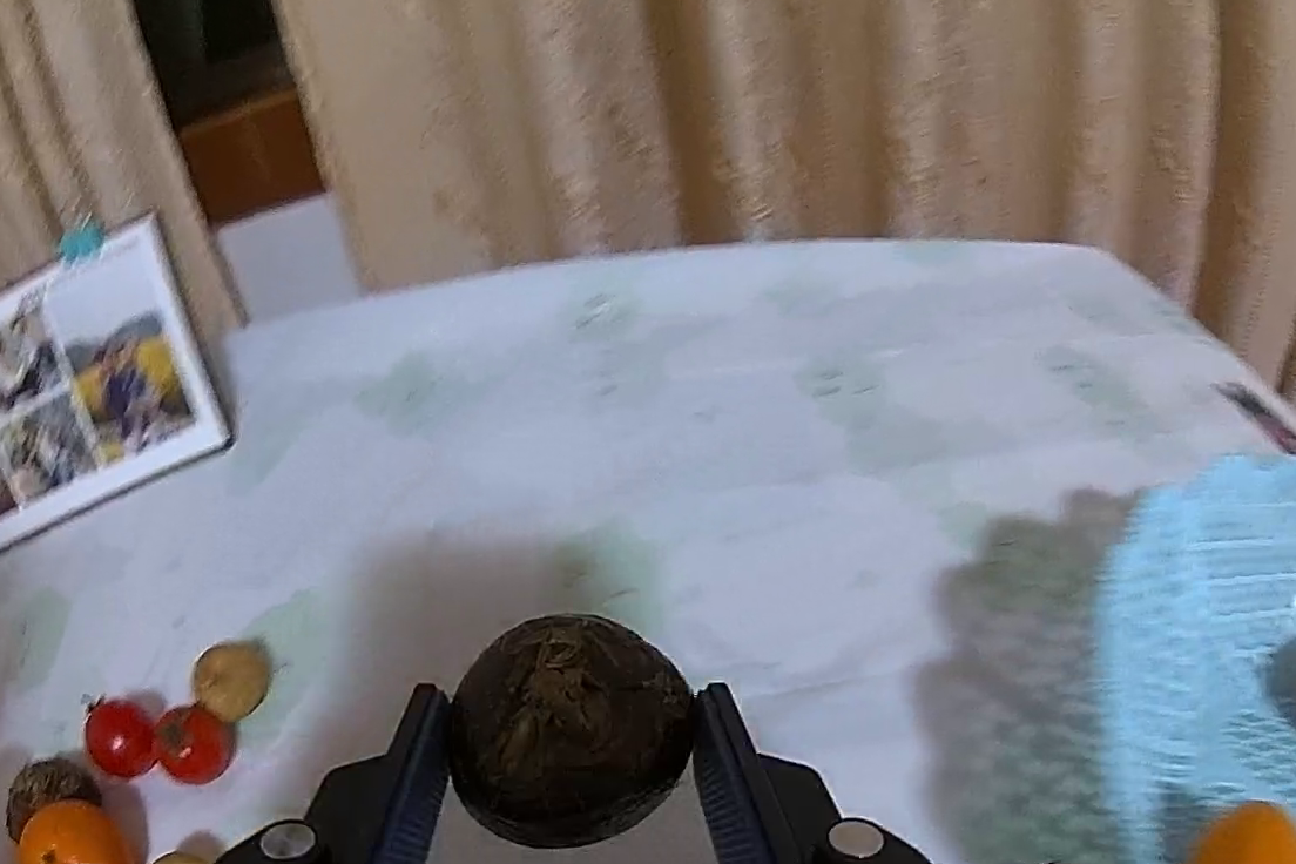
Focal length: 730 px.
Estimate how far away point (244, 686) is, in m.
0.224
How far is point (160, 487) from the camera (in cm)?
36.2
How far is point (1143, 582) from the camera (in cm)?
15.1
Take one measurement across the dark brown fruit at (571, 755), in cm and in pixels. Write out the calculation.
True size ≈ 3.8 cm
Opposite edges: (571, 615), (571, 845)
Apparent size = 845 − 615 = 230 px
